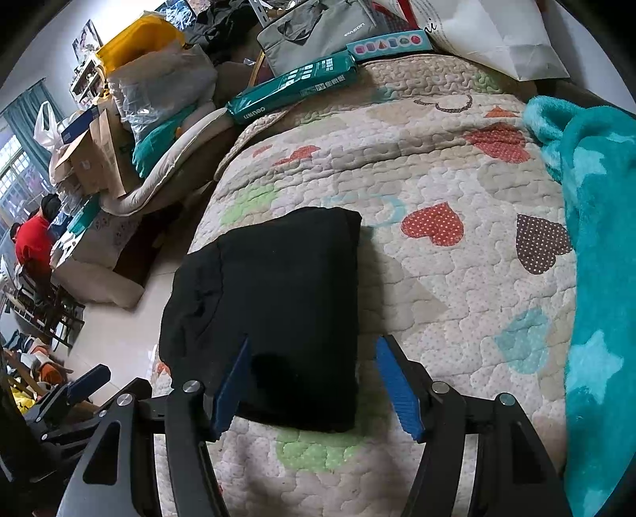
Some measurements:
estimated depth of point (360,193)	28.1 centimetres.
point (369,245) camera range	23.9 centimetres.
point (243,199) depth value	36.4 centimetres.
point (195,224) range from camera	115.9 centimetres.
point (272,94) or point (168,235) farther away	Point (168,235).
